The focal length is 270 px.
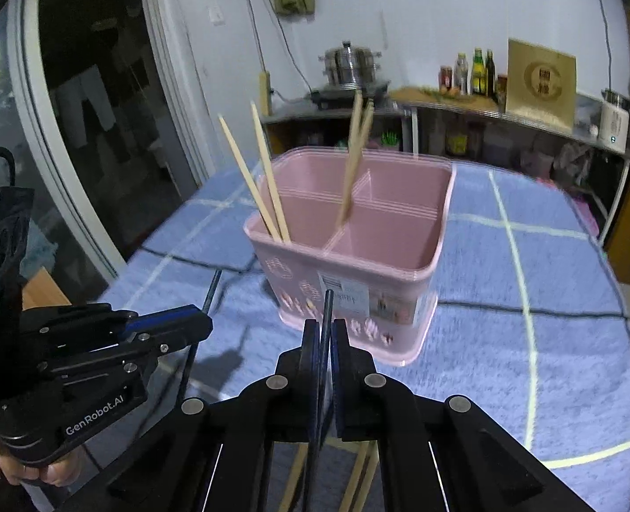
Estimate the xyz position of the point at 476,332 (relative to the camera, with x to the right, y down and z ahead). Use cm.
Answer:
(14.9, 7.1, 21.2)

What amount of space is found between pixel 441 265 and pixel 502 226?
13.0cm

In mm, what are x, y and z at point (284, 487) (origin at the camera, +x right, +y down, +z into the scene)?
(-24, 173, 148)

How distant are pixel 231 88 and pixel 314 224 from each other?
113.8 centimetres

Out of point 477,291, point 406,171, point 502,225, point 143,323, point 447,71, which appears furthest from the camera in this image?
point 447,71

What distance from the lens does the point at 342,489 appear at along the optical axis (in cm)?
14.1

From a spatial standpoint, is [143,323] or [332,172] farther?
[332,172]

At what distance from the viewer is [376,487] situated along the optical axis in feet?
0.45

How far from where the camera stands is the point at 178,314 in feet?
0.48

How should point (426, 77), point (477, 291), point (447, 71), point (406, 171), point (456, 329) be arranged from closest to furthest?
1. point (406, 171)
2. point (456, 329)
3. point (477, 291)
4. point (447, 71)
5. point (426, 77)

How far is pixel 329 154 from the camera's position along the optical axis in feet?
0.76

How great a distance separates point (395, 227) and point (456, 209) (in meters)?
0.23

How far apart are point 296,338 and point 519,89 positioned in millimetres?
1097

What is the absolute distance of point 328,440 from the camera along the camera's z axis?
174mm

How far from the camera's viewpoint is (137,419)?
0.648 ft

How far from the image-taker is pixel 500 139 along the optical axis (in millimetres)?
1022

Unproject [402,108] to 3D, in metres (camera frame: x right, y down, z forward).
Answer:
(0.342, -0.587, 0.923)

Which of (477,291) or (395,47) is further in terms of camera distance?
(395,47)

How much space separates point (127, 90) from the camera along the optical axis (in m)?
1.99

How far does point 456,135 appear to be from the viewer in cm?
113.6

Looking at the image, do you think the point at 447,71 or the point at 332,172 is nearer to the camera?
the point at 332,172

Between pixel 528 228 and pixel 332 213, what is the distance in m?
0.30

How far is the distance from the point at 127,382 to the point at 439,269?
0.971 ft
